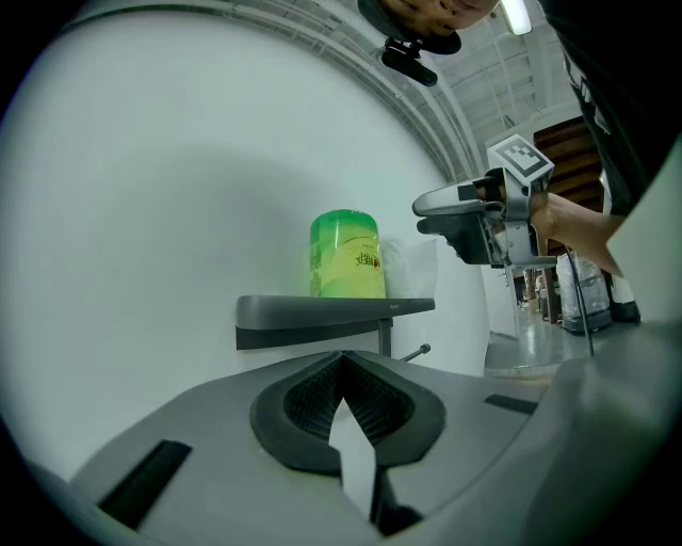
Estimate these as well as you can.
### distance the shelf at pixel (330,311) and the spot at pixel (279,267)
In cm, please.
11.2 cm

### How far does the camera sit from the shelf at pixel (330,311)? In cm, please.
11.4 cm

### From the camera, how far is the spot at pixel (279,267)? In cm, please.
19.5 cm

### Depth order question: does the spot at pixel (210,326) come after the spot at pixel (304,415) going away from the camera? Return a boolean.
True

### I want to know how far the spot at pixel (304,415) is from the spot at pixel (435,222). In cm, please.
27.9 cm

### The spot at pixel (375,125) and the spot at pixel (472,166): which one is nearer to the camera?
The spot at pixel (375,125)

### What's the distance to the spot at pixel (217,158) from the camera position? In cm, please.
16.1 cm

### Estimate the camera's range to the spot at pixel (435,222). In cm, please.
22.9 cm

